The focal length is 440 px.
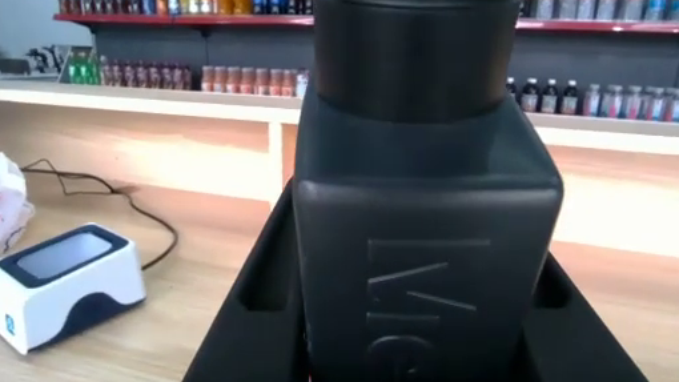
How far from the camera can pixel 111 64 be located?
101.83 inches

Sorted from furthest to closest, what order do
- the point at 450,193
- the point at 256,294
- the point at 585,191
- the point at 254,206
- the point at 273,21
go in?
the point at 273,21, the point at 254,206, the point at 585,191, the point at 256,294, the point at 450,193

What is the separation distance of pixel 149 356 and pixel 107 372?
3.3cm

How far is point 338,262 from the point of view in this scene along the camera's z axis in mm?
66

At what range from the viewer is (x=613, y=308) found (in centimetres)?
45.1

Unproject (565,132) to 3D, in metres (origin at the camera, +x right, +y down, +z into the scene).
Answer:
(0.246, -0.064, 0.462)

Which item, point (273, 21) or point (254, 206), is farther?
point (273, 21)

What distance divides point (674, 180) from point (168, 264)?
629 millimetres

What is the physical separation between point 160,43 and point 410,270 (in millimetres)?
2807

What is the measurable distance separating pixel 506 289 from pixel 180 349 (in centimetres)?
37.7

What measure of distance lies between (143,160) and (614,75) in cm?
187.3

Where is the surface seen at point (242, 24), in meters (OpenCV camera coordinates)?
(-0.507, -0.880, 2.324)

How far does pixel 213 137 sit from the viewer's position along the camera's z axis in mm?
721

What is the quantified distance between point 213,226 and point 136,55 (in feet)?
7.826

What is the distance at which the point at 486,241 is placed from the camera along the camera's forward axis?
0.205ft

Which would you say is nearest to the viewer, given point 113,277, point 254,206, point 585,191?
point 113,277

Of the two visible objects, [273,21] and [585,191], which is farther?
[273,21]

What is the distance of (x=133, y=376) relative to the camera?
0.352m

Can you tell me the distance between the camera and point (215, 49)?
8.093 ft

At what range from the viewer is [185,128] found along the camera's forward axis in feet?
2.413

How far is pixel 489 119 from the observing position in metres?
0.070

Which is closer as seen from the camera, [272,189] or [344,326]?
[344,326]

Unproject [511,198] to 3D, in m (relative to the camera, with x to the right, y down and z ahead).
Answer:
(0.024, 0.001, 0.059)
